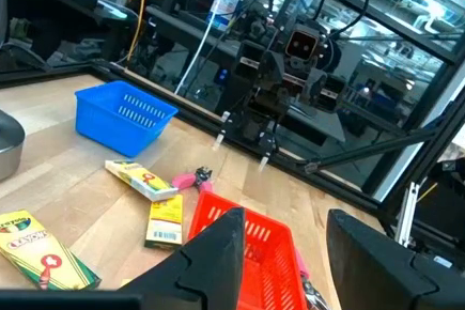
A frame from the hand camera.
tool-frame planar gripper move to the orange-yellow crayon box located at column 29, row 246 ... 19.9 centimeters left, then 10.9 centimeters down.
the orange-yellow crayon box located at column 29, row 246 along-axis offset from the fingertips ... 15.1 centimeters.
